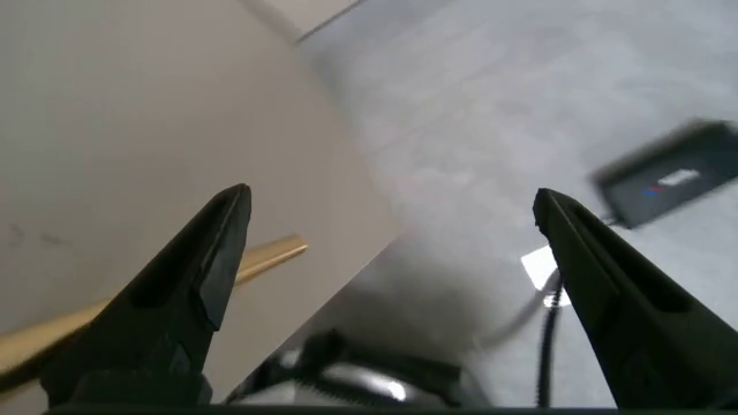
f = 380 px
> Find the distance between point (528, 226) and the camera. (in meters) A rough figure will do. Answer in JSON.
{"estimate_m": 0.71}
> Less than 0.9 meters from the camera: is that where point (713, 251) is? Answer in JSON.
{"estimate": true}
